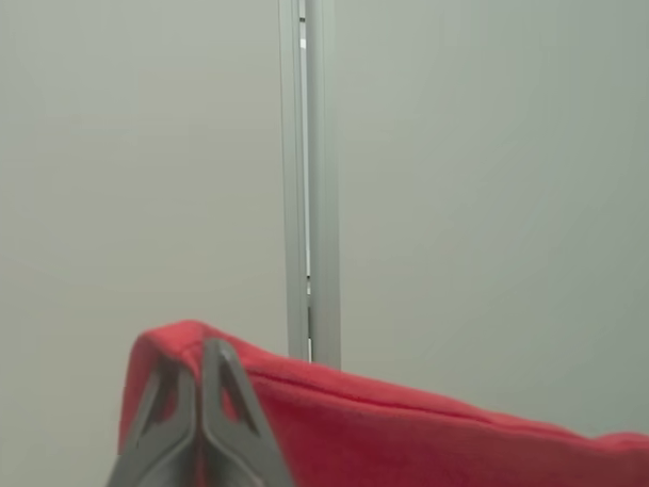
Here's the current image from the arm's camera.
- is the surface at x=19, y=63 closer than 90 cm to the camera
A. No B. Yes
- B.
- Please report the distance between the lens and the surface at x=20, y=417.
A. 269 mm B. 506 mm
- B.
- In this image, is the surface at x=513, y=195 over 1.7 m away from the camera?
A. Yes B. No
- B.
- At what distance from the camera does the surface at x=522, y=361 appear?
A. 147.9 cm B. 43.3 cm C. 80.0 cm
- C.
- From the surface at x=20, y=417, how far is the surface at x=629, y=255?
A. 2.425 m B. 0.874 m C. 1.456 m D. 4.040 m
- B.
